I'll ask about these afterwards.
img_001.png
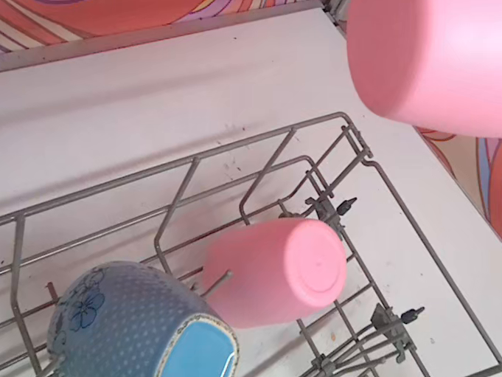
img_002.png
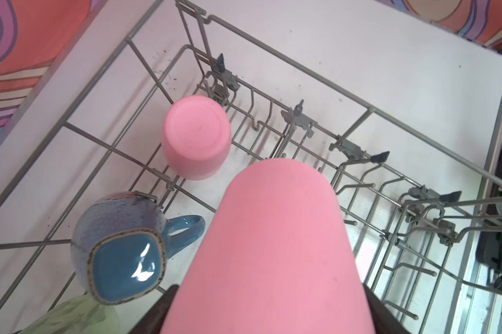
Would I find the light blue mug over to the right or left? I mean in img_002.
Left.
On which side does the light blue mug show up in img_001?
Left.
